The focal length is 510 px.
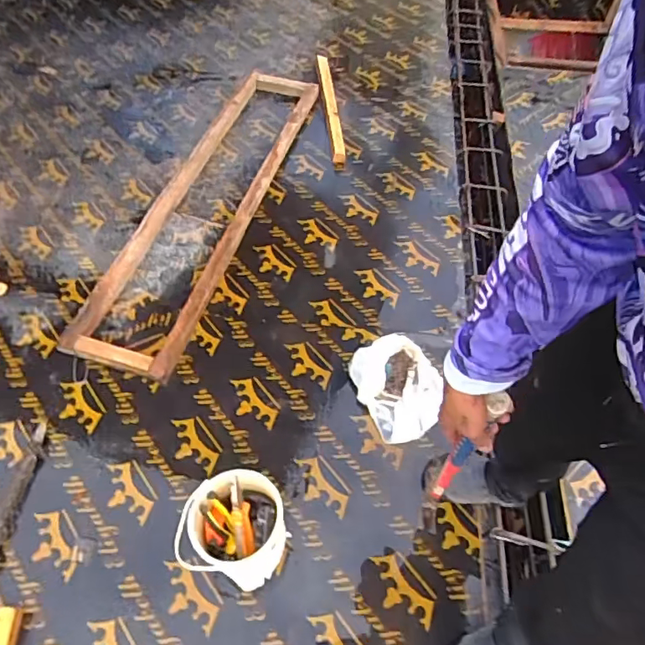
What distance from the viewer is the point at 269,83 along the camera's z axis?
208.3cm

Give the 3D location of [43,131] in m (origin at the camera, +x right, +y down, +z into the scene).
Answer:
(-1.082, -0.741, 1.972)

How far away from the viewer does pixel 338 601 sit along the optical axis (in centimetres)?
108.0

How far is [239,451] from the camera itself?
4.090 feet

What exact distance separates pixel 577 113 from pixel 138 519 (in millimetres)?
1169

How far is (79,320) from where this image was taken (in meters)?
1.389

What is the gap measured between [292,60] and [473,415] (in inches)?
84.19

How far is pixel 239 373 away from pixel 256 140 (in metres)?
1.011

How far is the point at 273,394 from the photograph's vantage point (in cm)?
134.3

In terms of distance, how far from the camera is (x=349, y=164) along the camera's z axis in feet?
6.136

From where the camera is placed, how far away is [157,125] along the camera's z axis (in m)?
1.977

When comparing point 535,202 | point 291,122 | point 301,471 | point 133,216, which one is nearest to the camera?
point 535,202

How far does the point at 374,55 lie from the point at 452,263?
1235mm

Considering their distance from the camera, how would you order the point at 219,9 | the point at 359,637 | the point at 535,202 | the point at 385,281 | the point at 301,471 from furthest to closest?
the point at 219,9 → the point at 385,281 → the point at 301,471 → the point at 359,637 → the point at 535,202

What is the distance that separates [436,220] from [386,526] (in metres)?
1.002

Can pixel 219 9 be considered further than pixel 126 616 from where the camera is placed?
Yes

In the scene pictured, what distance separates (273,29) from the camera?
2382 mm

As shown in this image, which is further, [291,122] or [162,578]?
[291,122]

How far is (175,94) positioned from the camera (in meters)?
2.095

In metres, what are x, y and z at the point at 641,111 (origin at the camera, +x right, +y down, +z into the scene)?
(0.143, -0.094, 0.228)

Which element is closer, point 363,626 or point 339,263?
point 363,626

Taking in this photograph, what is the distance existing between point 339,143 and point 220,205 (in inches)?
20.83

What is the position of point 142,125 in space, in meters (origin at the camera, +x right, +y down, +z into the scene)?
(-0.696, -0.764, 1.972)
